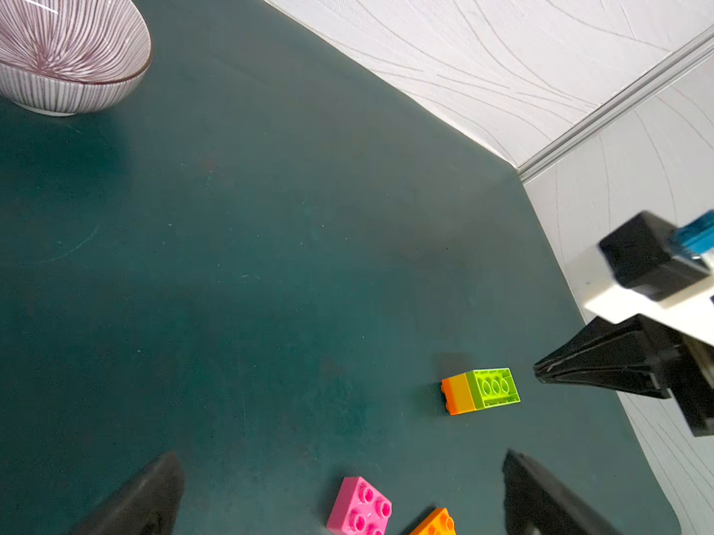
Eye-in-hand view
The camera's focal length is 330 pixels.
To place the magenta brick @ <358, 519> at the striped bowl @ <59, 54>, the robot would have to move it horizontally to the left in the image.
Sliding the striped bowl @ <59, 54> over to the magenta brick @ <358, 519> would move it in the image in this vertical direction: down.
